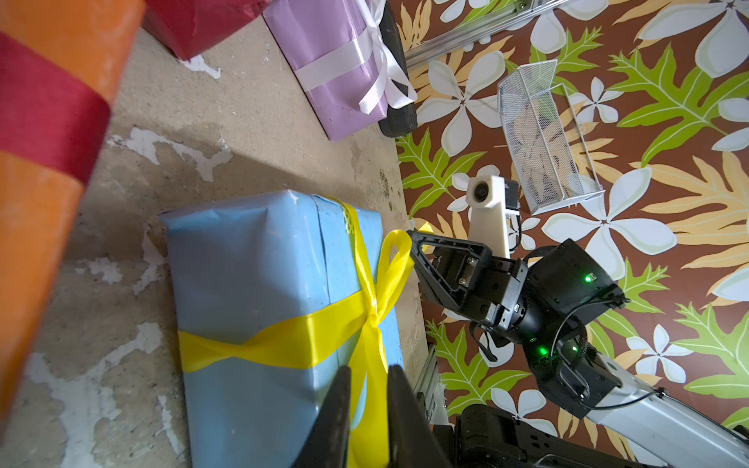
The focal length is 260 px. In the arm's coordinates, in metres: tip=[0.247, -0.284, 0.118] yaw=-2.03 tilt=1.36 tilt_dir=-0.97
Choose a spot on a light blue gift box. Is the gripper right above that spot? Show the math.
Light blue gift box: pixel (261, 257)
Spot straight below the gripper: (280, 383)
Offset right in the image ≈ -0.027 m
Offset up in the image ≈ 0.043 m
Image right, in the arm's axes = (cos(yaw), sin(yaw)) = (cos(-2.03), sin(-2.03)) = (-0.443, -0.896)
Image up, in the arm's axes = (-sin(yaw), cos(yaw)) = (0.896, -0.443)
Move = offset right * image right + offset up * image up = -0.027 * (-0.443, -0.896) + 0.043 * (0.896, -0.443) = (0.050, 0.005) m
Goal = tip + move = (0.247, -0.284) + (0.050, 0.005) = (0.297, -0.279) m
Distance to move = sqrt(0.050^2 + 0.005^2) = 0.050 m
Lined up (within 0.02 m)? 0.050 >= 0.02, so no
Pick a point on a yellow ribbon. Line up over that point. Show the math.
Yellow ribbon: pixel (300, 342)
Spot straight below the gripper: (280, 383)
Offset right in the image ≈ -0.007 m, after correcting for the viewing angle (in raw pixels, the point is right of the landing spot)
Offset up in the image ≈ 0.013 m
Image right, in the arm's axes = (cos(yaw), sin(yaw)) = (cos(-2.03), sin(-2.03)) = (-0.443, -0.896)
Image up, in the arm's axes = (-sin(yaw), cos(yaw)) = (0.896, -0.443)
Move = offset right * image right + offset up * image up = -0.007 * (-0.443, -0.896) + 0.013 * (0.896, -0.443) = (0.015, 0.001) m
Goal = tip + move = (0.247, -0.284) + (0.015, 0.001) = (0.262, -0.283) m
Distance to move = sqrt(0.015^2 + 0.001^2) = 0.015 m
Lined up already (within 0.02 m)? 0.015 < 0.02, so yes
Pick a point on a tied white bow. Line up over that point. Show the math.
Tied white bow: pixel (352, 54)
Spot straight below the gripper: (280, 383)
Offset right in the image ≈ 0.017 m
Offset up in the image ≈ 0.270 m
Image right, in the arm's axes = (cos(yaw), sin(yaw)) = (cos(-2.03), sin(-2.03)) = (-0.443, -0.896)
Image up, in the arm's axes = (-sin(yaw), cos(yaw)) = (0.896, -0.443)
Move = offset right * image right + offset up * image up = 0.017 * (-0.443, -0.896) + 0.270 * (0.896, -0.443) = (0.234, -0.135) m
Goal = tip + move = (0.247, -0.284) + (0.234, -0.135) = (0.481, -0.419) m
Distance to move = sqrt(0.234^2 + (-0.135)^2) = 0.270 m
Lined up already (within 0.02 m)? 0.270 >= 0.02, so no
